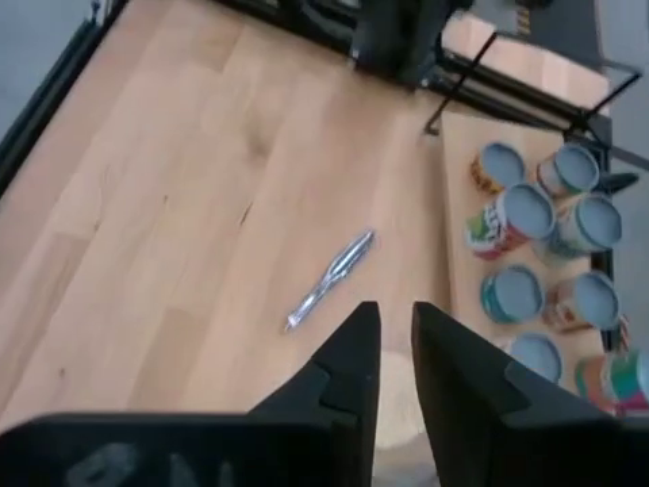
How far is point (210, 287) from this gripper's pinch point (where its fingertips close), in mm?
393

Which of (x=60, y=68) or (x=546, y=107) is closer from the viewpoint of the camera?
(x=60, y=68)

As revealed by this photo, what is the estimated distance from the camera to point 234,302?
1.561ft

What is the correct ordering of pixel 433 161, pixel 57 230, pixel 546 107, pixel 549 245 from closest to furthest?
pixel 57 230 → pixel 549 245 → pixel 433 161 → pixel 546 107

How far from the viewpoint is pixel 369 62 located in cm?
60.9

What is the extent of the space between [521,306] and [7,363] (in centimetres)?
50.8

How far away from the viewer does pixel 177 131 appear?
526 mm

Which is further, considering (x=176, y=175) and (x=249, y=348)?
(x=176, y=175)

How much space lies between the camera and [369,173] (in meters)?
0.569

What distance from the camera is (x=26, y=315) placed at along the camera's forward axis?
0.428 metres

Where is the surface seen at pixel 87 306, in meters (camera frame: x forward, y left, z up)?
(0.443, 0.232, -0.062)

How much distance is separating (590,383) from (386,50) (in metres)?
0.482

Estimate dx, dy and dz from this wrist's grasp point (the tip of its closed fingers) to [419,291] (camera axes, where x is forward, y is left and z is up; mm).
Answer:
(421, -100, -40)

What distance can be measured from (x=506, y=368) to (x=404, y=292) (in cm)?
46.5

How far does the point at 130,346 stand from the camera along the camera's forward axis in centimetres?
43.9

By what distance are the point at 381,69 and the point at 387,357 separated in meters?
0.393

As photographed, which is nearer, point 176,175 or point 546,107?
point 176,175

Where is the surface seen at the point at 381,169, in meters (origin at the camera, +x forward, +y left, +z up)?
(0.575, -0.077, 0.097)

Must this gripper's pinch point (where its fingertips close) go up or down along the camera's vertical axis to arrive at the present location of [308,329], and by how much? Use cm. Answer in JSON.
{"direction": "down", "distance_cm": 7.6}

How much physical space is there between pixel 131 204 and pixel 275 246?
0.160 m

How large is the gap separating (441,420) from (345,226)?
1.500ft

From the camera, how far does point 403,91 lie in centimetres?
62.7

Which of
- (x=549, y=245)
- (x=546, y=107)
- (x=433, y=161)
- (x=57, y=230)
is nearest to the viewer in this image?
(x=57, y=230)

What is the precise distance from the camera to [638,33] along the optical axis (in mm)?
2136

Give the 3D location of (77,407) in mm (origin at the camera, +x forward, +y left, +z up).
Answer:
(413, 226, -151)

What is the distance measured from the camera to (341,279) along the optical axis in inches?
20.12

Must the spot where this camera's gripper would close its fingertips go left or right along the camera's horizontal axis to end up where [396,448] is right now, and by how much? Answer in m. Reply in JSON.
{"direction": "right", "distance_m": 0.058}
